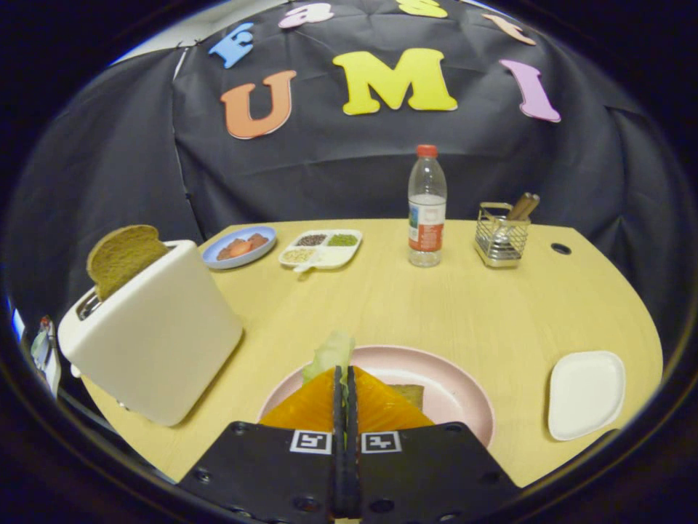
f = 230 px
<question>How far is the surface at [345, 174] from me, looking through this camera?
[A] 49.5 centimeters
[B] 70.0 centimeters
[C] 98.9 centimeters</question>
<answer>B</answer>
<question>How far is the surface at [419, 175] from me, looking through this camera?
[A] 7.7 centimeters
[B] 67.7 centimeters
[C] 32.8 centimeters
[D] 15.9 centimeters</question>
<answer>C</answer>
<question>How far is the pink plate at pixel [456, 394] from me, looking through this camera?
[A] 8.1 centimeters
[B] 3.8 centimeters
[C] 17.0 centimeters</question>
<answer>C</answer>
